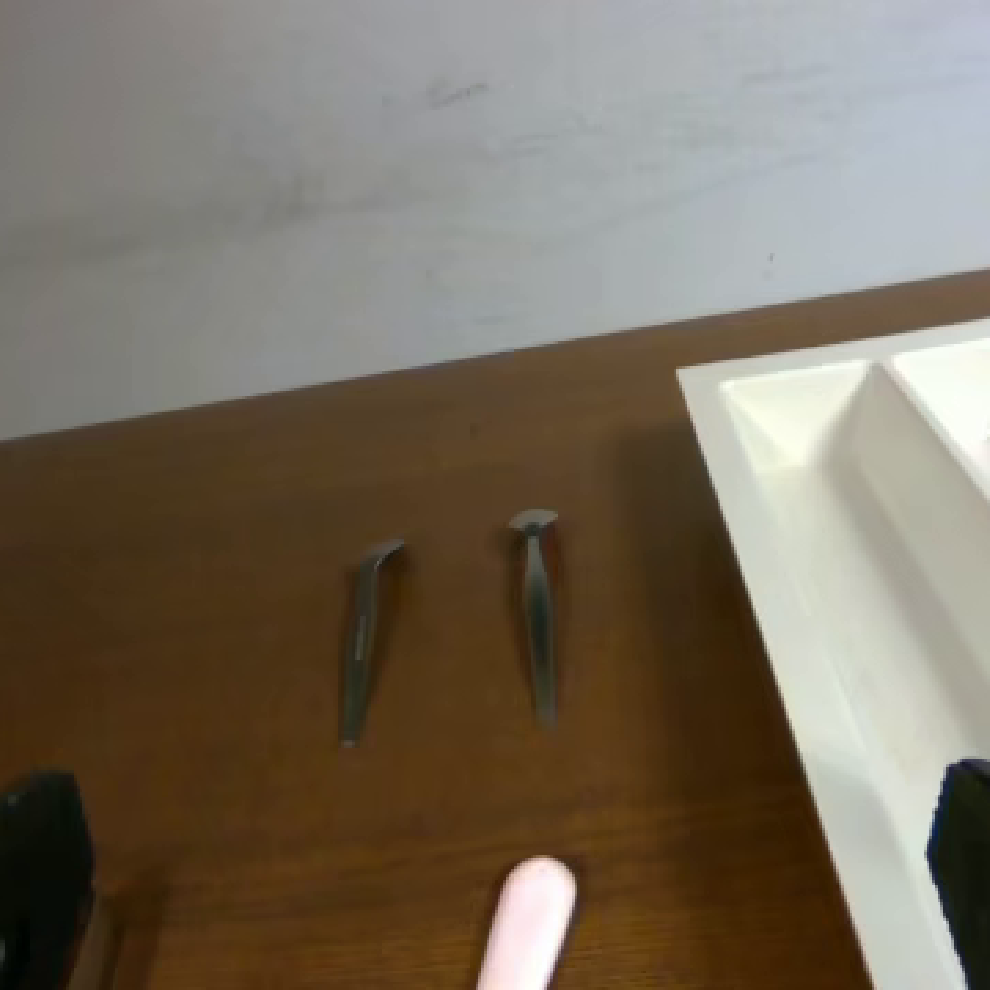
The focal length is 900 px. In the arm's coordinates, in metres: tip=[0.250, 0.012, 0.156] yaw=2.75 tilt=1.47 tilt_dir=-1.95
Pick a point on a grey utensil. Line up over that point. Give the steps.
Grey utensil: pixel (364, 620)
Going straight down, the gripper lands: below the picture
Offset right in the picture ≈ -0.097 m
Offset up in the picture ≈ 0.241 m
Picture right, in the arm's axes = (cos(yaw), sin(yaw)) = (cos(2.75), sin(2.75)) = (-0.924, 0.382)
Picture up, in the arm's axes = (-sin(yaw), cos(yaw)) = (-0.382, -0.924)
Move = offset right × picture right + offset up × picture up = -0.097 × (-0.924, 0.382) + 0.241 × (-0.382, -0.924) = (-0.002, -0.260) m
Target = tip + move = (0.250, 0.012) + (-0.002, -0.260) = (0.248, -0.248) m
Length of the move = √((-0.002)² + (-0.260)²) = 0.260 m
Lined up before moving (within 0.02 m)? 0.260 ≥ 0.02, so no
